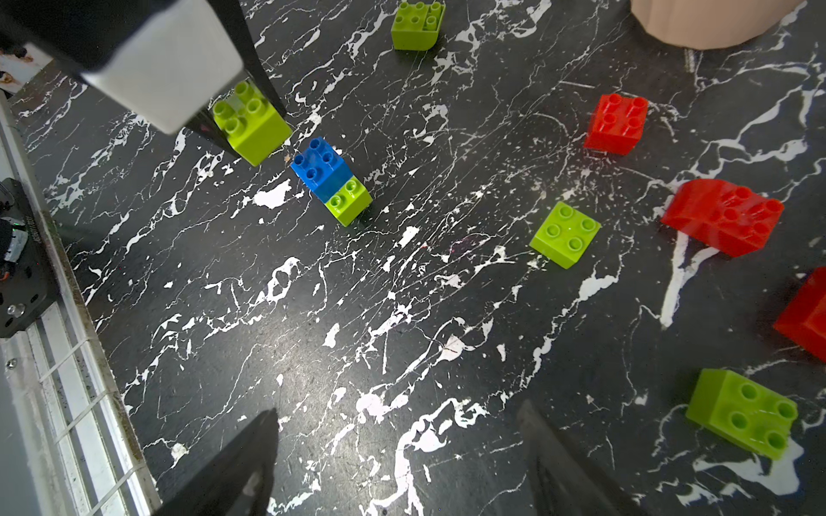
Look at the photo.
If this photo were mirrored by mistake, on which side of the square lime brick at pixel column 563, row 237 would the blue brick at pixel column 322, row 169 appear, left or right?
right
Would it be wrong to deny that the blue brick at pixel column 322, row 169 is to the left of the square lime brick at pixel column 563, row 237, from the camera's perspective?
yes
